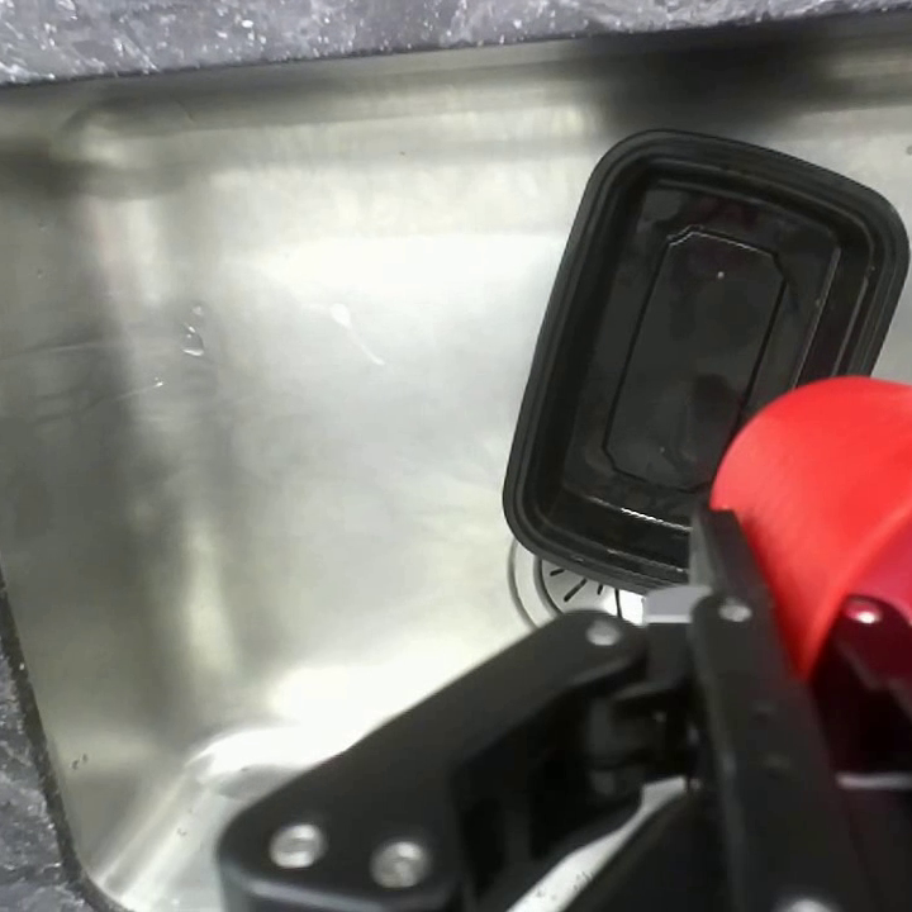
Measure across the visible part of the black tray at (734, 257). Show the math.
True size ≈ 22.7 cm
Opposite edges: (626, 587), (771, 152)
Size in the image = √((771 − 626)² + (587 − 152)²) = 459 px
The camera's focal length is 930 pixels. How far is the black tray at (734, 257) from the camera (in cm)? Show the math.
Distance = focal length × true size / size in the image = 930 × 22.7 / 459 = 46.0 cm
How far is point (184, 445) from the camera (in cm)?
54.0
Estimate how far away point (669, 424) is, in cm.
50.8
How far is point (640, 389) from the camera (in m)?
0.503
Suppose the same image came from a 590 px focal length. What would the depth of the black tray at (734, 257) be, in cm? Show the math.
Distance = focal length × true size / size in the image = 590 × 22.7 / 459 = 29.2 cm
